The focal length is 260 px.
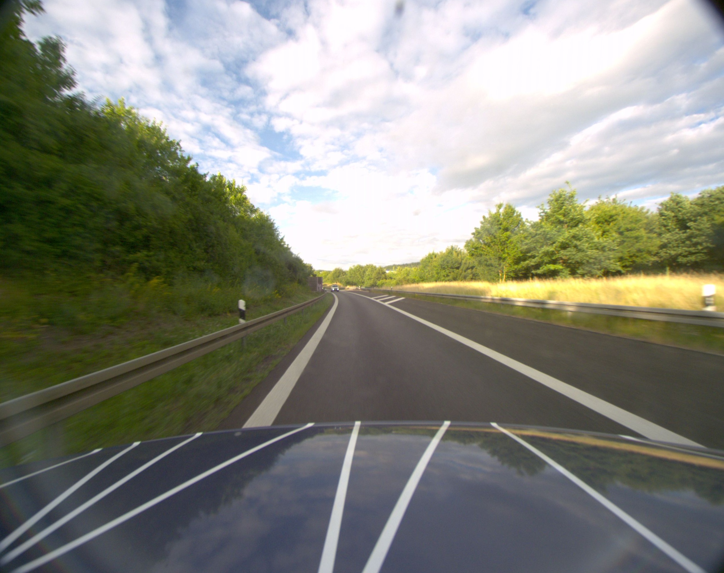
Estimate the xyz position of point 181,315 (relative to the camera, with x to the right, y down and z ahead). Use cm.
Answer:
(-581, 95, 842)

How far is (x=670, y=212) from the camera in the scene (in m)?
30.8

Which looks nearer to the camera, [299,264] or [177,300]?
[177,300]

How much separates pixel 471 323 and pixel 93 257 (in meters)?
12.5

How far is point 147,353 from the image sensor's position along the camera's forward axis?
587 centimetres

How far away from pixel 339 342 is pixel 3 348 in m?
6.37

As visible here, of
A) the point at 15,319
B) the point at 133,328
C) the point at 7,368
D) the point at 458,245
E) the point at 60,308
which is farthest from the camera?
the point at 458,245

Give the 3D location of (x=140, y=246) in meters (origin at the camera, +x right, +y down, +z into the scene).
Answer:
(-7.74, -1.40, 9.14)

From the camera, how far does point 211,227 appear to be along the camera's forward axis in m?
12.3

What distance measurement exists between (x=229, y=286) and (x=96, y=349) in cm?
993

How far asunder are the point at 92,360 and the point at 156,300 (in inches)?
139

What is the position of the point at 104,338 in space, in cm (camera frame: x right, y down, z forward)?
(-569, 114, 574)

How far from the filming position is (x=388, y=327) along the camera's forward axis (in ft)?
33.4

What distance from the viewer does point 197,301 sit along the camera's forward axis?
9.42 metres

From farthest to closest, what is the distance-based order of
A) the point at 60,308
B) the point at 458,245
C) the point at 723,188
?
the point at 458,245 > the point at 723,188 > the point at 60,308

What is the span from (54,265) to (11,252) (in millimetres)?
882

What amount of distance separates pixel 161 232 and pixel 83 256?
2.25 metres

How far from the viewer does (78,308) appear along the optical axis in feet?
19.9

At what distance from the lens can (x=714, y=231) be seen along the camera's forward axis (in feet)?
80.3

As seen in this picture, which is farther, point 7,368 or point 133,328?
point 133,328

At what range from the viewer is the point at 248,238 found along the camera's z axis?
20525 millimetres

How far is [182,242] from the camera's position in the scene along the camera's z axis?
10733mm

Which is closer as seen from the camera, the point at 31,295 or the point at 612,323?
the point at 31,295
